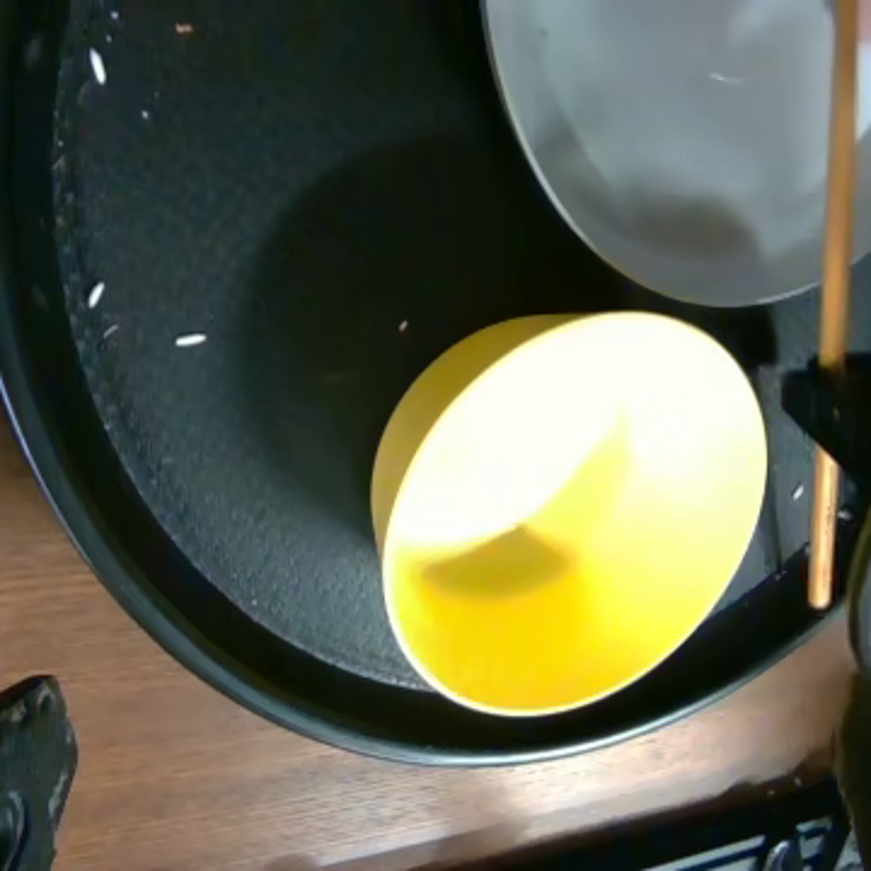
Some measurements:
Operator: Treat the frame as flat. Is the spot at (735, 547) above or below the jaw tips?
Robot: above
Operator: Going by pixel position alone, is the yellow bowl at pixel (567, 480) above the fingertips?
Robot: yes
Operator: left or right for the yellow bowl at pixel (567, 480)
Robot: right
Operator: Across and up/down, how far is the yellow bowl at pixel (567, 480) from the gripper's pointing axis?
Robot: right by 3.6 cm / down by 5.4 cm
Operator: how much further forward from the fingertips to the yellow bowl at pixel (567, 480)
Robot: 15.6 cm
